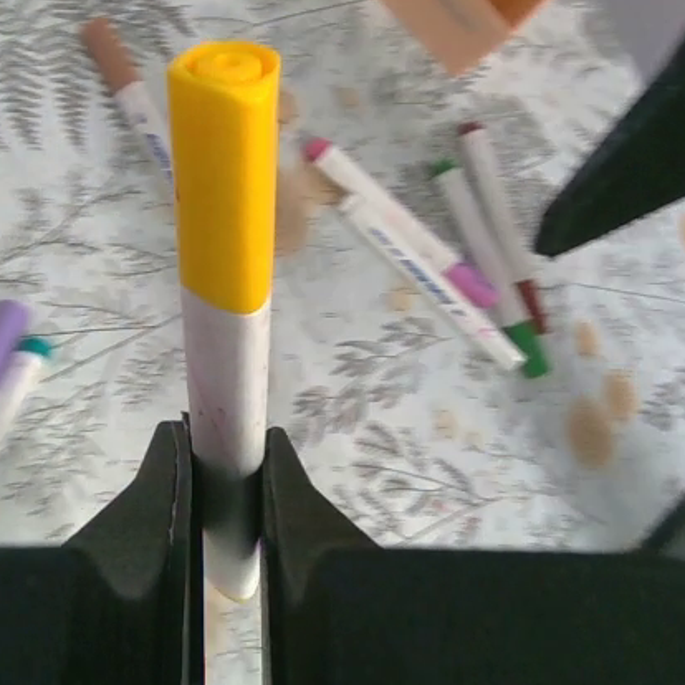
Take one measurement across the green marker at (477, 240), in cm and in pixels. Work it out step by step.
Physical size ≈ 12.3 cm
Edge pixels: (442, 161), (538, 376)
Apparent size = √((538 − 442)² + (376 − 161)²) = 235 px
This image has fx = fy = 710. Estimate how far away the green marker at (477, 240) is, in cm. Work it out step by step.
Depth = focal length × physical size ÷ apparent size = 710 × 12.3 ÷ 235 = 37.2 cm
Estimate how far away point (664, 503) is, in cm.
40.6
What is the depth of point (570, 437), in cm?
37.8
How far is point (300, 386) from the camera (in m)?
0.30
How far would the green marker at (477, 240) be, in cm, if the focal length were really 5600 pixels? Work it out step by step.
Depth = focal length × physical size ÷ apparent size = 5600 × 12.3 ÷ 235 = 293.1 cm
